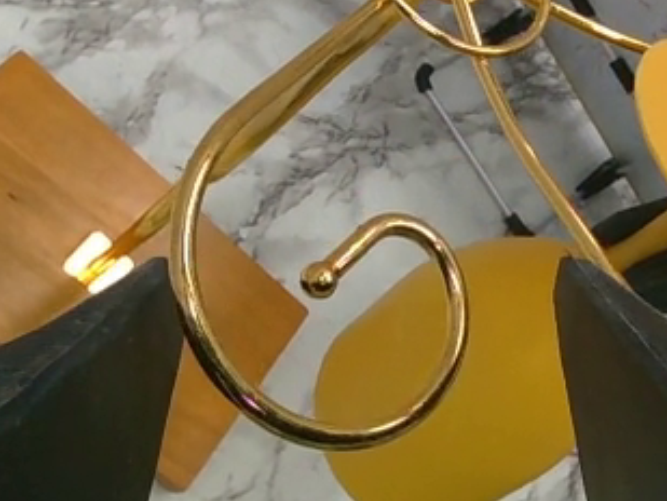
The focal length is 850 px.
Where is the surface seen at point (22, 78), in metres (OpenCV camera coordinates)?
(-0.163, -0.091, 0.453)

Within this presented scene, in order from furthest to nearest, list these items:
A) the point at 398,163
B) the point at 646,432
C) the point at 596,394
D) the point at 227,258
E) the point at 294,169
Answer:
the point at 398,163, the point at 294,169, the point at 227,258, the point at 596,394, the point at 646,432

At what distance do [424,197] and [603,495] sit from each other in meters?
0.501

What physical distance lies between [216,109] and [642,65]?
1.250 ft

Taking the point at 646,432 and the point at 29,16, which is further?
the point at 29,16

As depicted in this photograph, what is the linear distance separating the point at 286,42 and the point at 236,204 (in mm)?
132

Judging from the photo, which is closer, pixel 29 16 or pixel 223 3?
pixel 29 16

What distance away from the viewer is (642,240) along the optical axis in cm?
21.9

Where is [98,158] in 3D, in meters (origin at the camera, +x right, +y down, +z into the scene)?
(-0.125, -0.050, 0.463)

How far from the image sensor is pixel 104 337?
0.367ft

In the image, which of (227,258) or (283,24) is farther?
(283,24)

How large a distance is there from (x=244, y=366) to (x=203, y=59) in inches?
7.87

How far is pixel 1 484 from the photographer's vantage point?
86 mm

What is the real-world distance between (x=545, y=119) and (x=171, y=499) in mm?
433

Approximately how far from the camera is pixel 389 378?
0.264 m

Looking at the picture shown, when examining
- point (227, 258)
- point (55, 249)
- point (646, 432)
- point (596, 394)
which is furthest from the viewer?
point (227, 258)

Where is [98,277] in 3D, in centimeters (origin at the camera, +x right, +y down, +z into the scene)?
(-11.9, 1.3, 44.6)

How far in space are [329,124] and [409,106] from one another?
7.8cm

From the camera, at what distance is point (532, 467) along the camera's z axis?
0.855 feet

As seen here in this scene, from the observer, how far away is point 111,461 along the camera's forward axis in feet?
0.382

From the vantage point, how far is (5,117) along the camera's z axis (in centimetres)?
44.3

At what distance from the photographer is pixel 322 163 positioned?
56.8cm

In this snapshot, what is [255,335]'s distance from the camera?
1.582ft
